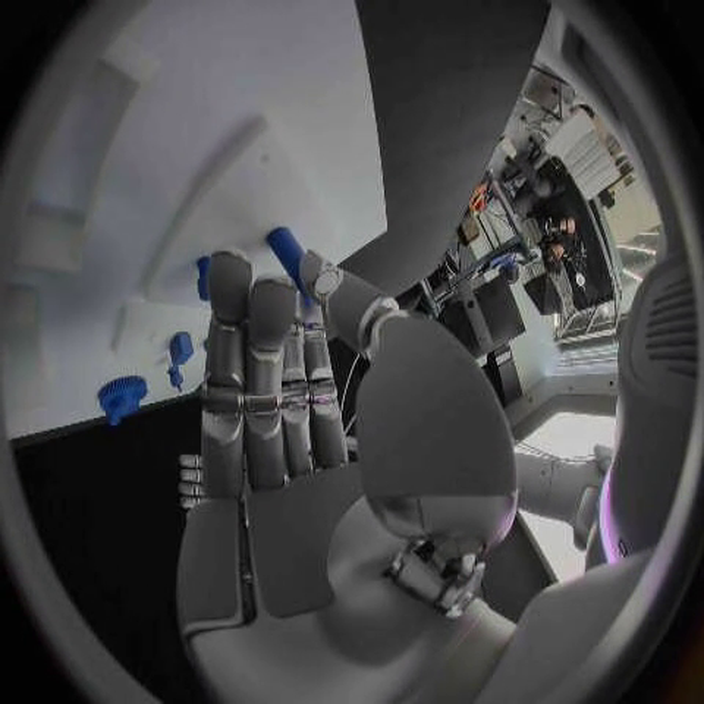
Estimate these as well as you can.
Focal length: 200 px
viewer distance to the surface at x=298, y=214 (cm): 12.1
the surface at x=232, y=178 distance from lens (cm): 7.1
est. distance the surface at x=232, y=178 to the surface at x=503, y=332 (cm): 122.3
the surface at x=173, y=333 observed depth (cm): 13.4
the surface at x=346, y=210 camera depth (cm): 14.5
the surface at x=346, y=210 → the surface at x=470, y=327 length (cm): 112.8
